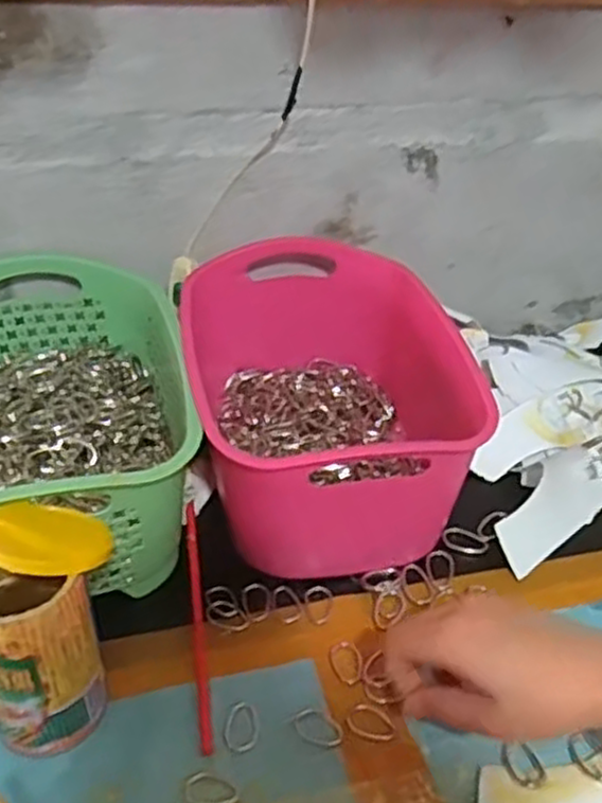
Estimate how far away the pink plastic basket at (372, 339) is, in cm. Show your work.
Endpoints: (332, 239), (332, 578)
Physical span ≈ 25.9 cm
Span in pixels = 578 - 239 = 339 px
Focal length ≈ 790 px
Depth = focal length × physical span / span in pixels = 790 × 25.9 / 339 = 60.4 cm
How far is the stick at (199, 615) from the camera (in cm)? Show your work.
Endpoints: (189, 502), (208, 757)
Physical span ≈ 16.5 cm
Span in pixels = √((208 - 189)² + (757 - 502)²) = 256 px
Depth = focal length × physical span / span in pixels = 790 × 16.5 / 256 = 50.9 cm
